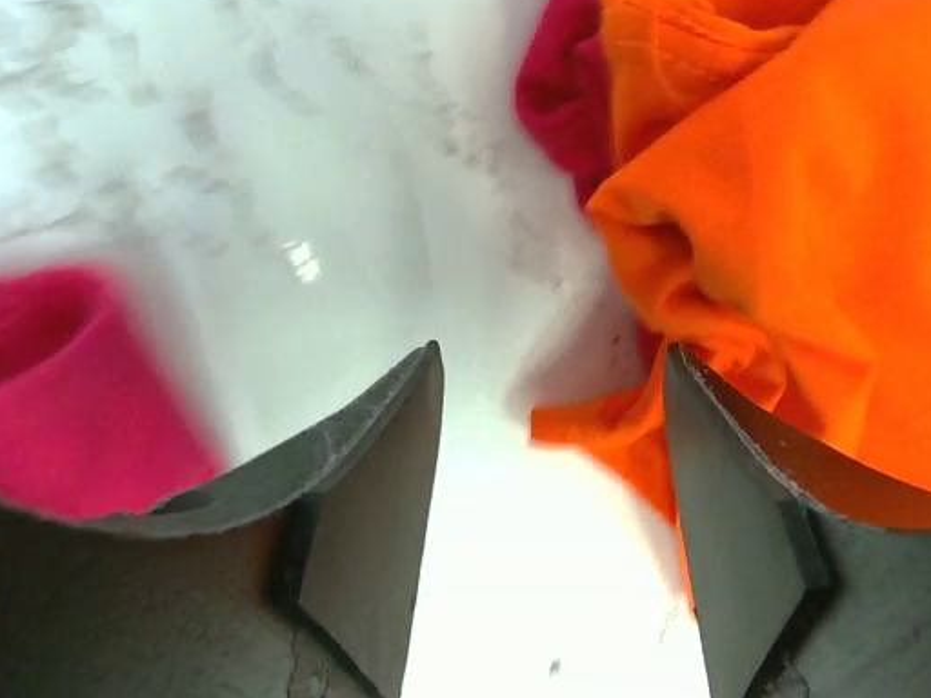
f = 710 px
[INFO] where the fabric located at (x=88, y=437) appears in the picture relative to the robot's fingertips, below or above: Below.
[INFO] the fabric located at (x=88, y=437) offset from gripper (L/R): 0.08 m left.
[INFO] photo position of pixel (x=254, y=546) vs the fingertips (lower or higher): Lower.
